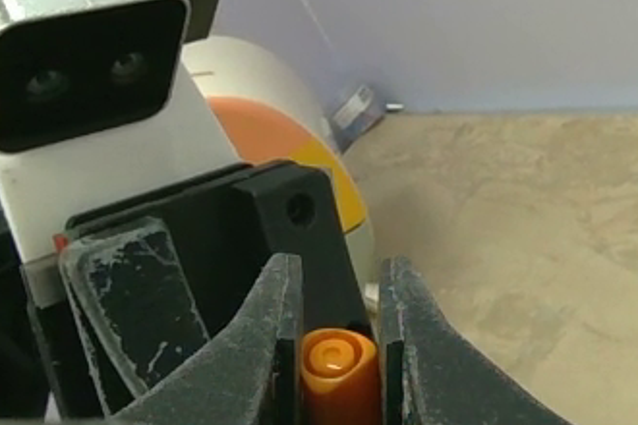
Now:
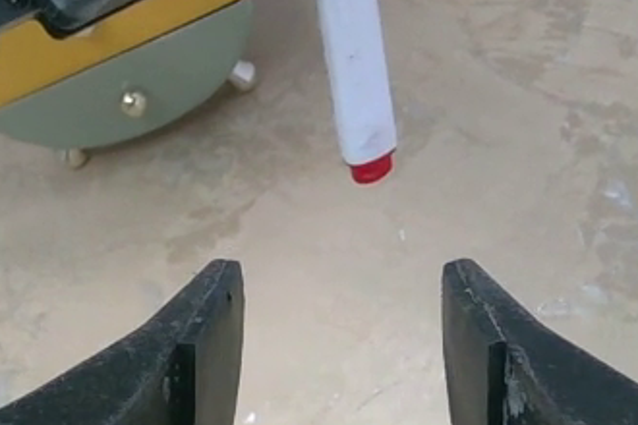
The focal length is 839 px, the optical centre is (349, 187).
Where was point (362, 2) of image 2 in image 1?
moved
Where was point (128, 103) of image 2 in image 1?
hidden
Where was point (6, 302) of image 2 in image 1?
out of view
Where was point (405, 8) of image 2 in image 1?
[526, 215]
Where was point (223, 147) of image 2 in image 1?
hidden
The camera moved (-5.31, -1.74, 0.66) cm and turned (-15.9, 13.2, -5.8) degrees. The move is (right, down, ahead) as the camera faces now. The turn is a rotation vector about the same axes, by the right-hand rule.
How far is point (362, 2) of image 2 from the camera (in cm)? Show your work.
Match in image 1: it moved, so can't triangulate
Depth ≈ 16.6 cm
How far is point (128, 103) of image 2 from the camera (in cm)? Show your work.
Match in image 1: hidden, so can't triangulate
Depth ≈ 62.4 cm
